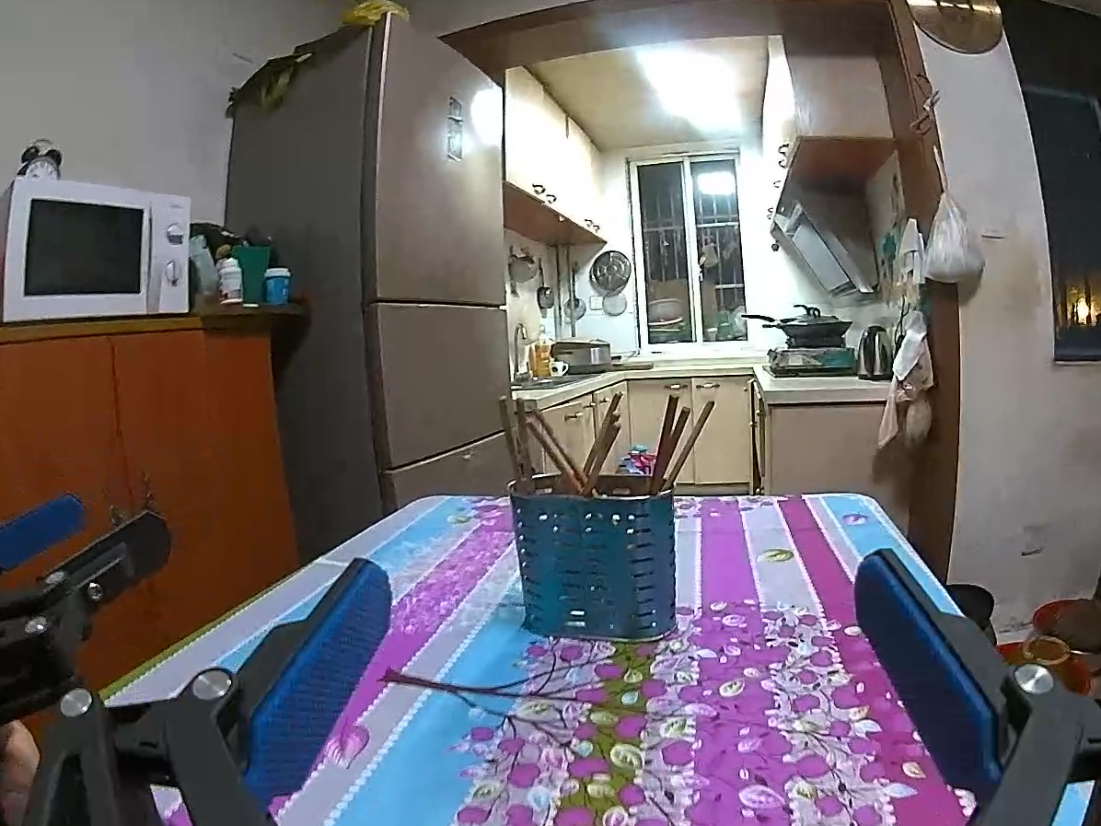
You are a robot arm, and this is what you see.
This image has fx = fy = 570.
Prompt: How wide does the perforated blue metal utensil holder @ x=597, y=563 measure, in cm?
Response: Around 14.1 centimeters across.

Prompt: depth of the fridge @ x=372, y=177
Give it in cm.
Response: Somewhere near 102.8 centimeters.

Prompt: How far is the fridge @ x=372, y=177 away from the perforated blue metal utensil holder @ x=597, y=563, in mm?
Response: Estimated: 964 millimeters.

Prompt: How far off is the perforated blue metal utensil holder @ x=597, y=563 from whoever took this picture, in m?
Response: The camera is 0.477 meters from the perforated blue metal utensil holder @ x=597, y=563.

